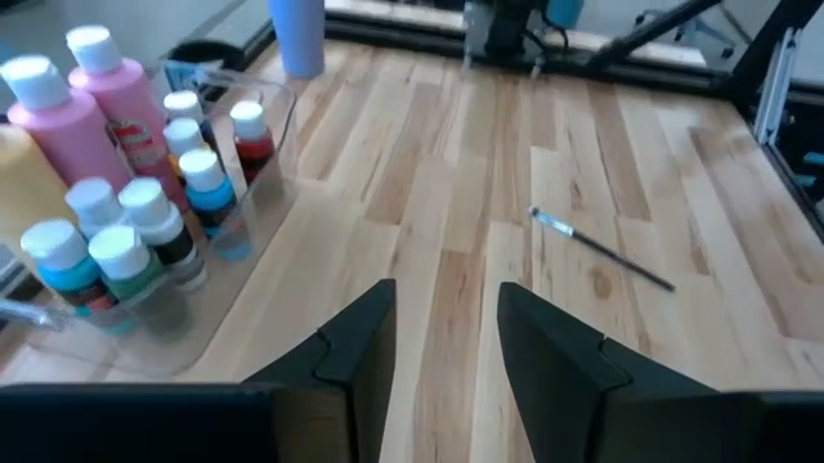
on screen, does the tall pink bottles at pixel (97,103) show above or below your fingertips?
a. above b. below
a
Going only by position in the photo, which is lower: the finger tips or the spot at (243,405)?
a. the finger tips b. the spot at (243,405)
b
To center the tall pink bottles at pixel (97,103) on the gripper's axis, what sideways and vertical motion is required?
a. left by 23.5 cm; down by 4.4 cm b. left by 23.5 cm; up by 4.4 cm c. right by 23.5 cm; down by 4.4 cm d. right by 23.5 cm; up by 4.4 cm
b
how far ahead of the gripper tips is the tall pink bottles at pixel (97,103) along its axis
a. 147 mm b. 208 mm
b
